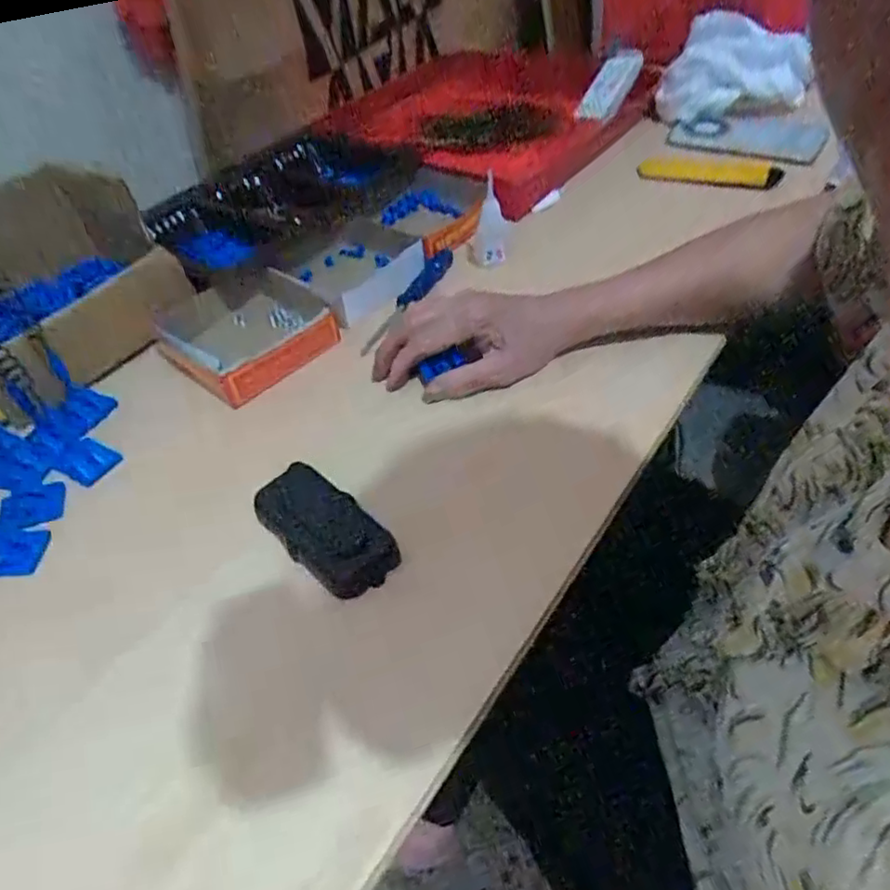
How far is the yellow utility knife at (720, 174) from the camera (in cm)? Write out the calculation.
Opposite edges: (638, 166), (783, 176)
True span parallel to the image plane ≈ 18.4 cm
Apparent span = sqrt((783 - 638)^2 + (176 - 166)^2) = 145 px
Focal length ≈ 650 px
Depth = focal length * true span / apparent span = 650 * 18.4 / 145 = 82.5 cm
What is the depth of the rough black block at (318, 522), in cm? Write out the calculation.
Opposite edges: (272, 480), (382, 584)
True span parallel to the image plane ≈ 10.0 cm
Apparent span = sqrt((382 - 272)^2 + (584 - 480)^2) = 151 px
Depth = focal length * true span / apparent span = 650 * 10.0 / 151 = 43.0 cm
